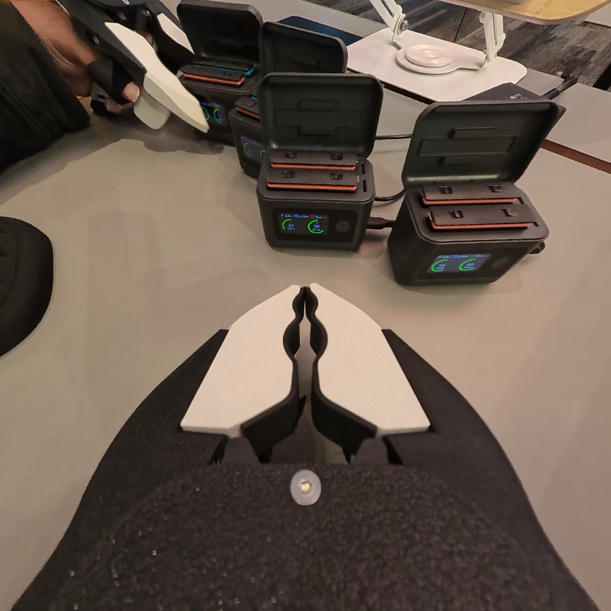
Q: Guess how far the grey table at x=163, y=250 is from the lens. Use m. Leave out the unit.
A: 0.205
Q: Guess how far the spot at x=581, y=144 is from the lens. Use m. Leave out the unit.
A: 0.270
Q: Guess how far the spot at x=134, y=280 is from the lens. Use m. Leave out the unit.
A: 0.191
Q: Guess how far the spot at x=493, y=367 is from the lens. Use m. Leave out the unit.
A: 0.159
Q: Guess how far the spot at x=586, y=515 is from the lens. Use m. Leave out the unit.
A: 0.125
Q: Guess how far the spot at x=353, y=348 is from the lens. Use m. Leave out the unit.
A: 0.087
